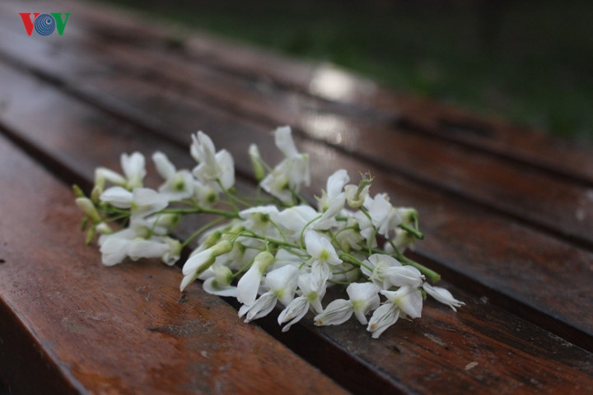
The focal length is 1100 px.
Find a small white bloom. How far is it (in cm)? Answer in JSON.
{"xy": [287, 169], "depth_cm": 41.0}
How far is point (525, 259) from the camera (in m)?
0.438
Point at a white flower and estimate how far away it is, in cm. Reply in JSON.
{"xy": [137, 244], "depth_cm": 39.6}
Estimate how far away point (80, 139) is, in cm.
55.4
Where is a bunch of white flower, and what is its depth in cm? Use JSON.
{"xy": [269, 235], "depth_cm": 38.9}
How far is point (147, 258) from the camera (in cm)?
40.7
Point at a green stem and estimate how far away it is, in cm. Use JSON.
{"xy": [201, 211], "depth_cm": 41.1}
